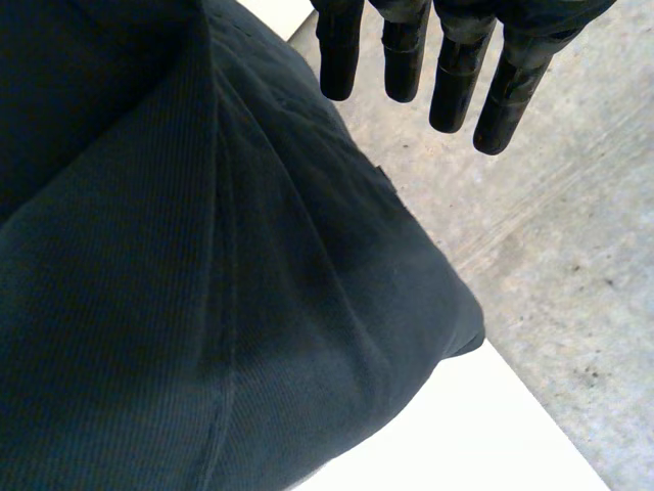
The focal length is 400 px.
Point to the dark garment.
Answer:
(204, 286)

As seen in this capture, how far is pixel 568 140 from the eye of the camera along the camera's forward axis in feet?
1.82

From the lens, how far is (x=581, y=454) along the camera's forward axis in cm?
49.8

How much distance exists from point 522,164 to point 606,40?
0.20 meters

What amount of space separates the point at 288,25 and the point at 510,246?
1.938 ft

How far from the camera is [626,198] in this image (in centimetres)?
51.2

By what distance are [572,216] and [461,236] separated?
148 mm

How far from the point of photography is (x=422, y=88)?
0.67m

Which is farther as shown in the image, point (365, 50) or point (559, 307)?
point (365, 50)

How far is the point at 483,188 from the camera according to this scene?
23.71 inches

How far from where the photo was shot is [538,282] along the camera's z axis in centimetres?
54.9

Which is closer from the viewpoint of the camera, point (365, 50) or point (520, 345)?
point (520, 345)

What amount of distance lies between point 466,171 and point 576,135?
0.15m

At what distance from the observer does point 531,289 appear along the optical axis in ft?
1.81

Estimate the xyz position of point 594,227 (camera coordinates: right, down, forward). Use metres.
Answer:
(0.356, -0.019, 0.525)

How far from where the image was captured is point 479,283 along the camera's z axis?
586 mm

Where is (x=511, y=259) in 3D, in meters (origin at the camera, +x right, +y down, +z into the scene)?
(0.267, 0.024, 0.570)
